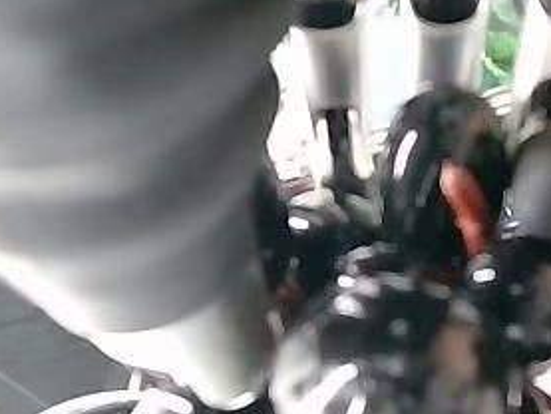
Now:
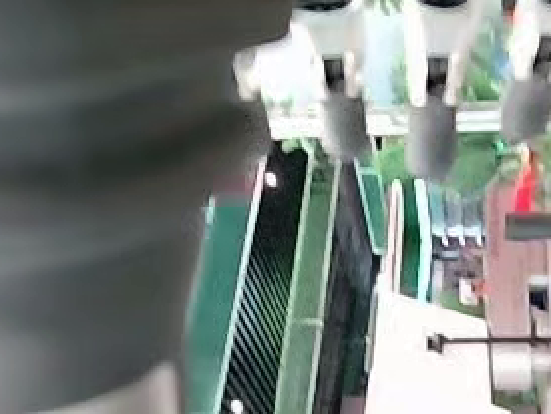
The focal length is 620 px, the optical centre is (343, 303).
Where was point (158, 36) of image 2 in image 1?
on the gripper
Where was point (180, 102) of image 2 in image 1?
on the gripper
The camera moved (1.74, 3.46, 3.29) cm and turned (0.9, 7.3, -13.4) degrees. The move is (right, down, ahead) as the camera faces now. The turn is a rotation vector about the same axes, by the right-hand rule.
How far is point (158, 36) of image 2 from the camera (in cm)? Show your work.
Match in image 1: it moves with the camera, so can't triangulate
Depth ≈ 5.2 cm
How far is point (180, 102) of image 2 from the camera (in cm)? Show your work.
Match in image 1: it moves with the camera, so can't triangulate
Depth ≈ 5.7 cm
